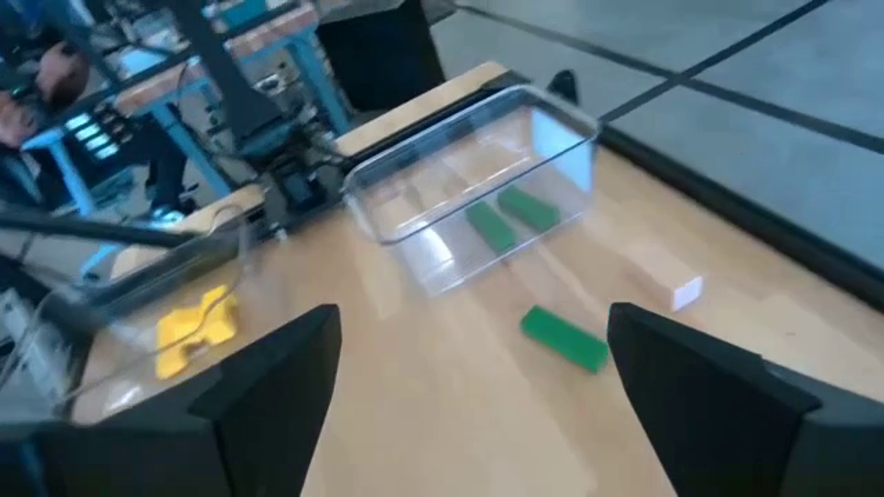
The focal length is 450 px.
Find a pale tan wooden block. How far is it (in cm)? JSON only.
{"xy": [658, 271], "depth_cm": 37.1}
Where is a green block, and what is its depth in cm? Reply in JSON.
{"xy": [547, 329], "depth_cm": 38.6}
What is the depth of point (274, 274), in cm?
57.3
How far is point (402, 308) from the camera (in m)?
0.46
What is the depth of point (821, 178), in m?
1.33
